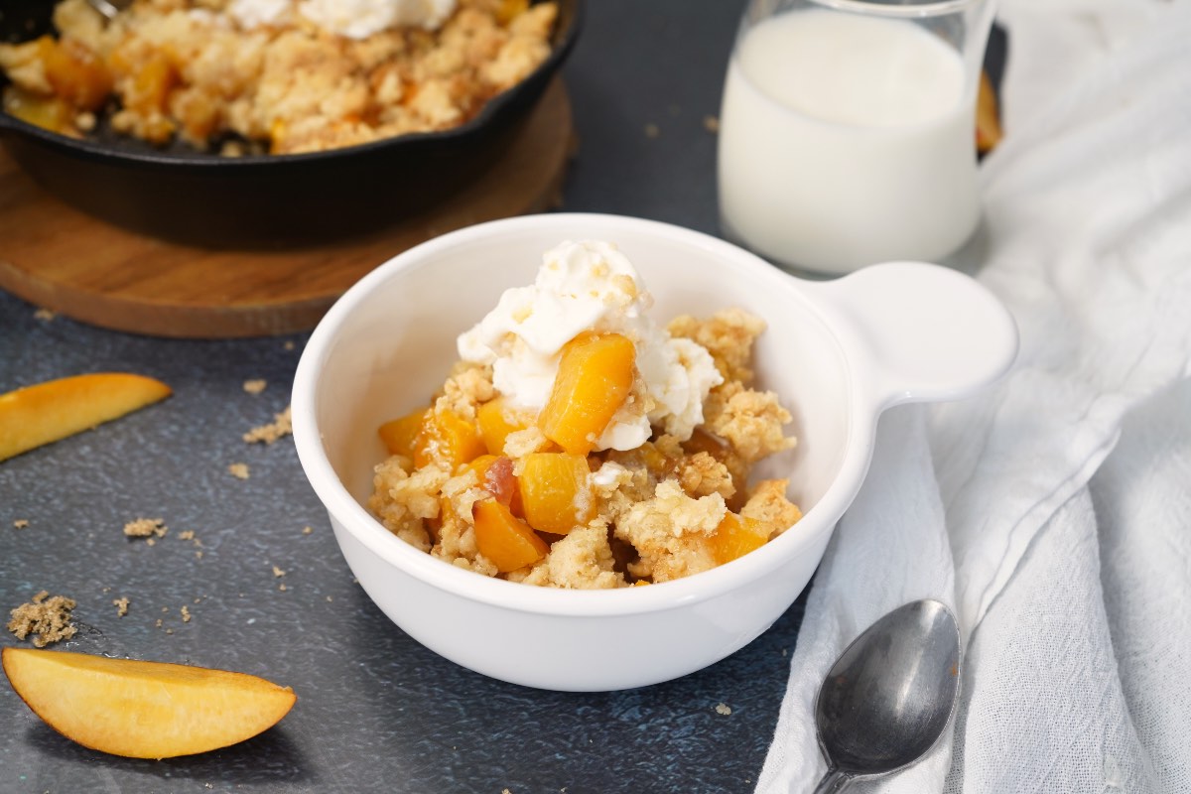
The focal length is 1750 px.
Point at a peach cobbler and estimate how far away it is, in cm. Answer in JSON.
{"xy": [591, 438], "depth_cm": 38.2}
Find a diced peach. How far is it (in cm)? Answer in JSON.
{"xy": [588, 389], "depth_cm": 38.1}
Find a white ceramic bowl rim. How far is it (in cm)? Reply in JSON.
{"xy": [536, 595], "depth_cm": 34.9}
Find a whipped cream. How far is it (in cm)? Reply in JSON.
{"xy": [594, 308], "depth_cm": 38.7}
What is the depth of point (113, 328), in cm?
49.1
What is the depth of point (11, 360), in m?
0.477
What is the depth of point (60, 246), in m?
0.497
